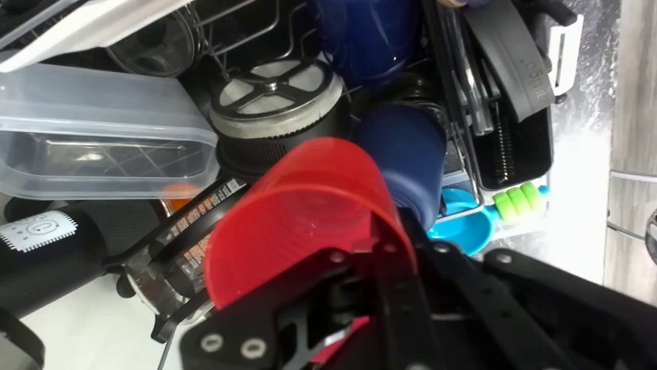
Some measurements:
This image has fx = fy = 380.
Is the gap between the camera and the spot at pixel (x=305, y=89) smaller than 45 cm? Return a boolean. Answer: true
